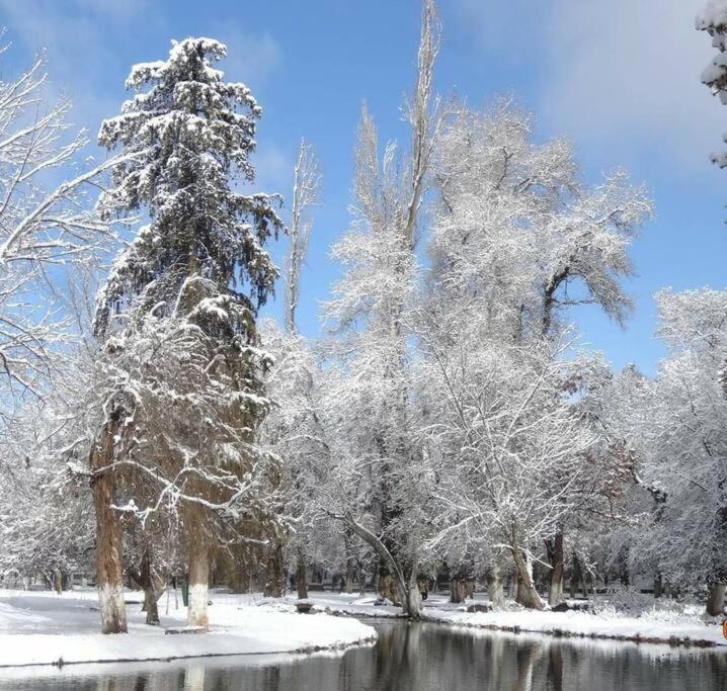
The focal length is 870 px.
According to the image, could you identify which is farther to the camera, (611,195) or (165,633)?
(611,195)

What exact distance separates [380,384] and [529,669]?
18.3 meters

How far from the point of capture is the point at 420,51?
43.1 meters

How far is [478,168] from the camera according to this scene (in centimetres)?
4066

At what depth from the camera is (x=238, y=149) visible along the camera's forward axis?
24812 millimetres

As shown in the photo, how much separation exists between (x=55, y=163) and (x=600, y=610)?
30818 millimetres

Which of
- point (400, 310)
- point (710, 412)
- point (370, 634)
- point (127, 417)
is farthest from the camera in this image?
point (400, 310)

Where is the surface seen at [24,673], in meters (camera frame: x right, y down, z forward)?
(-6.21, 6.02, 15.91)

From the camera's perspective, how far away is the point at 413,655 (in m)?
23.5

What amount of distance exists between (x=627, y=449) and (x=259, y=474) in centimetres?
2340

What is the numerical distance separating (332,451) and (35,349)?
2656 centimetres

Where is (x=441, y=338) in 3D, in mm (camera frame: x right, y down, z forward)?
(3511, -317, 38812)

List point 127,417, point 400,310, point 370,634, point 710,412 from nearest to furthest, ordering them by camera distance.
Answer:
point 127,417, point 370,634, point 710,412, point 400,310

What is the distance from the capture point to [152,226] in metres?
23.6

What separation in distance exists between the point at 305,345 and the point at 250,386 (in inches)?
682

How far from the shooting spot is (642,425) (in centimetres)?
3669

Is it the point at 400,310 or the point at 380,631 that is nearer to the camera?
the point at 380,631

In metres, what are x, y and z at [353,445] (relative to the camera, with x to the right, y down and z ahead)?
(-0.44, 4.64, 40.12)

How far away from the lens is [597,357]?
4025cm

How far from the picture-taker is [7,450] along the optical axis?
14758 millimetres

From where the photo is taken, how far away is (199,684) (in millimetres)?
15344

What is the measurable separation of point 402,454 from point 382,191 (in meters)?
13.1

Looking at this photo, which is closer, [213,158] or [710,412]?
[213,158]
